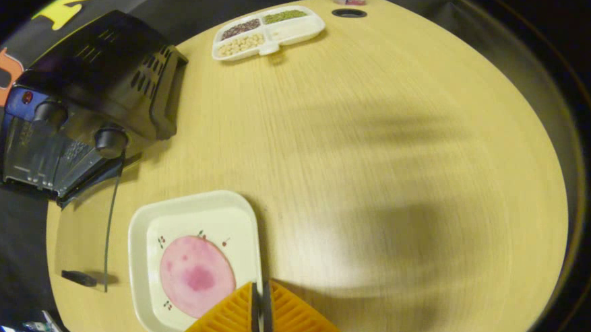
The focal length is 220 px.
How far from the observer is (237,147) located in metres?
0.189

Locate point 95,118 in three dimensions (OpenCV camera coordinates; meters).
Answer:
(-0.174, -0.062, 0.128)

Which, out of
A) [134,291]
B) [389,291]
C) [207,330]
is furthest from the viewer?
[134,291]

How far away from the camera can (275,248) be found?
0.471 ft

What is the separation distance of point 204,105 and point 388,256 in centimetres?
24.8

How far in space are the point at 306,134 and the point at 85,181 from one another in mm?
359

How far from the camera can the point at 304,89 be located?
19.6cm

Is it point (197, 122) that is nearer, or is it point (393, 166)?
point (393, 166)

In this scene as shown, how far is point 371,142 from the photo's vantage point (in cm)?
15.8

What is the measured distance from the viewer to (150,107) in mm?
193

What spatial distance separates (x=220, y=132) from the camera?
0.666ft

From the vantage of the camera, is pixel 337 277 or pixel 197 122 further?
pixel 197 122

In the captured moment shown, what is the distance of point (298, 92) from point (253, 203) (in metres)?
0.124

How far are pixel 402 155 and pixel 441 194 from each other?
4.3 centimetres

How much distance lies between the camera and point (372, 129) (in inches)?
6.40

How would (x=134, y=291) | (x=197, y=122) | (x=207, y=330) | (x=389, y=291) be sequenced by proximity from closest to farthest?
(x=207, y=330)
(x=389, y=291)
(x=134, y=291)
(x=197, y=122)

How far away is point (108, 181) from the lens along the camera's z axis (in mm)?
239

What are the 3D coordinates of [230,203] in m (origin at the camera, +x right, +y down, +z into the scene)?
(-0.050, 0.032, 0.159)

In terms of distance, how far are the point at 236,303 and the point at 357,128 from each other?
0.165m

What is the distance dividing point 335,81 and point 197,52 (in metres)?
0.272

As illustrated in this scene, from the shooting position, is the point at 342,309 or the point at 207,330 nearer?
the point at 207,330

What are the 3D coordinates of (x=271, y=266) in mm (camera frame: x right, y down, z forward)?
(-15, 81, 138)

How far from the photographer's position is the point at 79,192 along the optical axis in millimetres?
243
